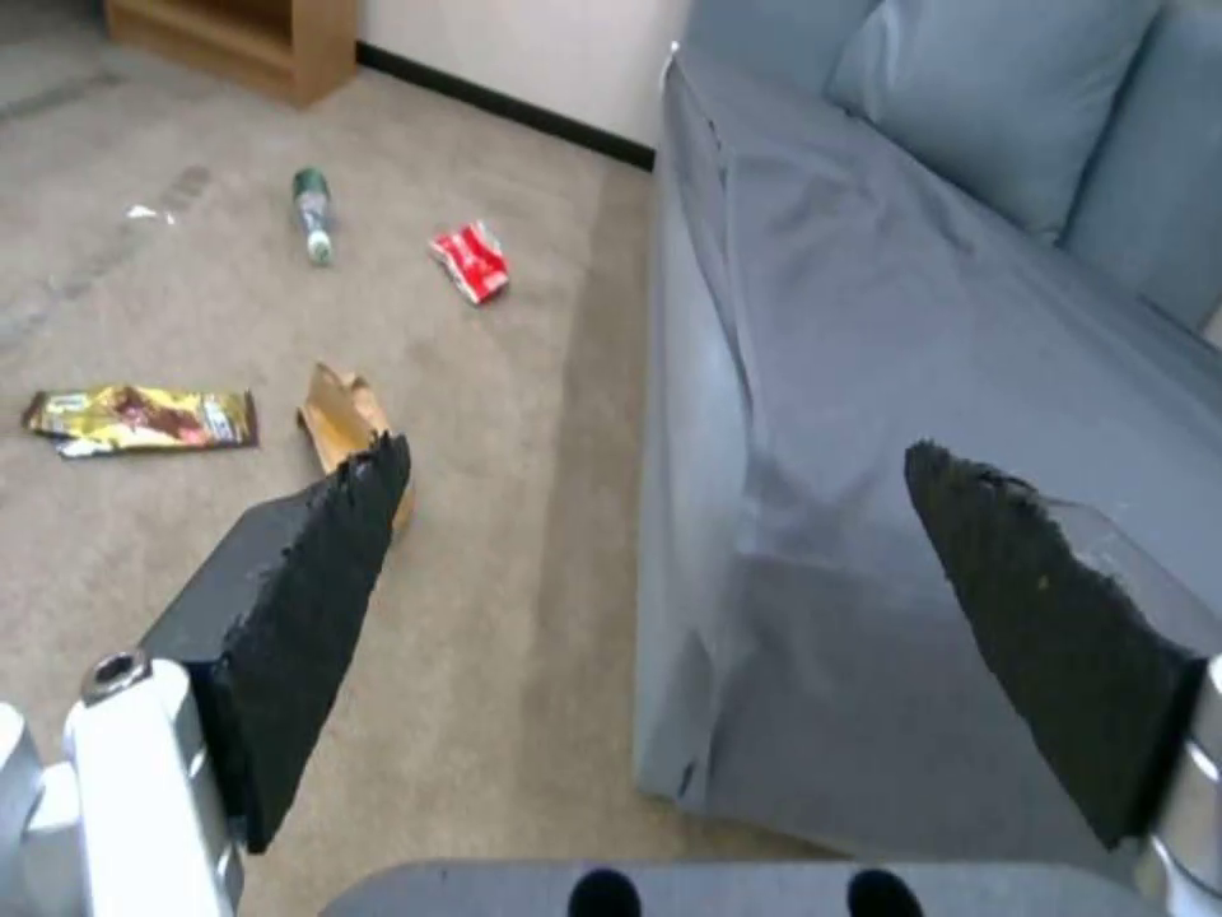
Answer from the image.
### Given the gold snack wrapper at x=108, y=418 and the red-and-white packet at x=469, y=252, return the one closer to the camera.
The gold snack wrapper.

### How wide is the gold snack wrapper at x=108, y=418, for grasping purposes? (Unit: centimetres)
Around 6.5 centimeters.

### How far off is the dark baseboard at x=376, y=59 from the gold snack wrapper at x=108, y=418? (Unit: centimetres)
Around 128.4 centimeters.

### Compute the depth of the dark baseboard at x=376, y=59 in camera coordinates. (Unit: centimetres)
Around 164.6 centimeters.

